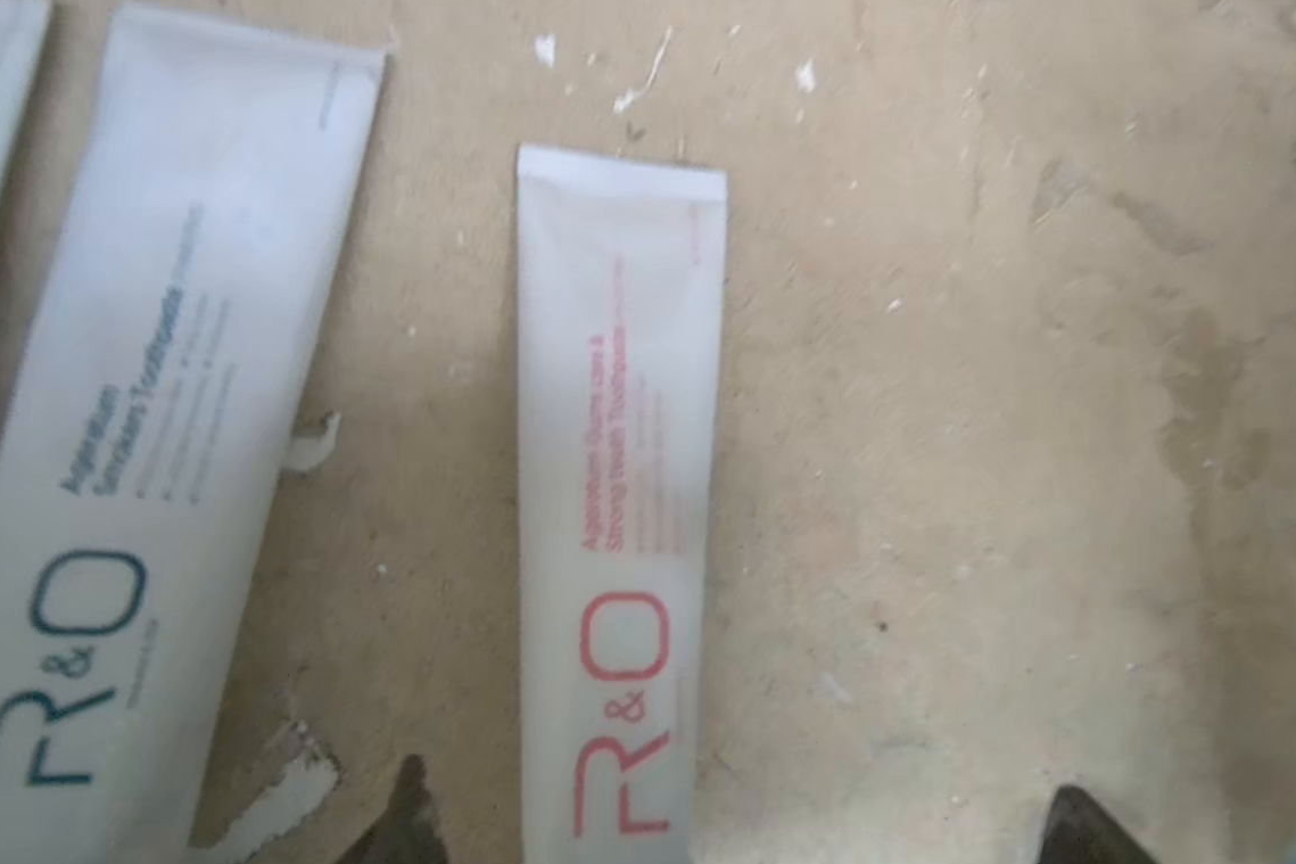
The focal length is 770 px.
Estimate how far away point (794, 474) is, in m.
0.181
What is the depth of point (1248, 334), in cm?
25.0
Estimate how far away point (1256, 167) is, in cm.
27.8
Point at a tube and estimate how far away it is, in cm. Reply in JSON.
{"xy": [620, 229], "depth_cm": 17.4}
